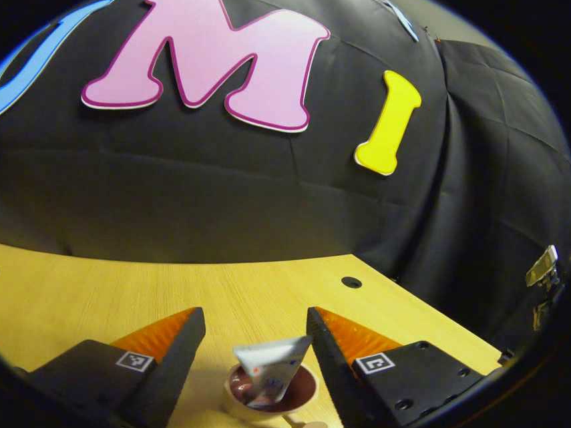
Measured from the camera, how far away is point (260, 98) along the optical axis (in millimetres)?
288

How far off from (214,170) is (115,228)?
0.216 m

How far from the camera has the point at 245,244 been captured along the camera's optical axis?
0.420 meters

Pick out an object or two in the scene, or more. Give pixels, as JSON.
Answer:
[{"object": "toothpaste", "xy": [268, 372]}, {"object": "cup", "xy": [300, 391]}]

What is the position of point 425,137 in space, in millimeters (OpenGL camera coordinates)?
(424, 256, -499)

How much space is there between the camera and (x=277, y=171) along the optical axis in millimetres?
365

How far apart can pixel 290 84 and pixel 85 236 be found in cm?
47.7

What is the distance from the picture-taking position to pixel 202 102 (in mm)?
254

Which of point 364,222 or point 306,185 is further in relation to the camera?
point 364,222

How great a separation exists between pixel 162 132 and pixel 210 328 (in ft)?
1.098

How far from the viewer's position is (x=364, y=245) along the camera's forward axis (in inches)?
23.13

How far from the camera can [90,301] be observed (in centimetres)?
19.9

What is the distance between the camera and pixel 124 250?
1.029 ft

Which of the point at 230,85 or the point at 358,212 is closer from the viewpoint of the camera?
the point at 230,85

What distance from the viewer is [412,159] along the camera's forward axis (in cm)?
50.9

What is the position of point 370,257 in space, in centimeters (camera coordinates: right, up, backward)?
(27.1, -15.2, -62.7)

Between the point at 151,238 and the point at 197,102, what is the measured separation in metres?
0.276

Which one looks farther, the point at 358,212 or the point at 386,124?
the point at 358,212
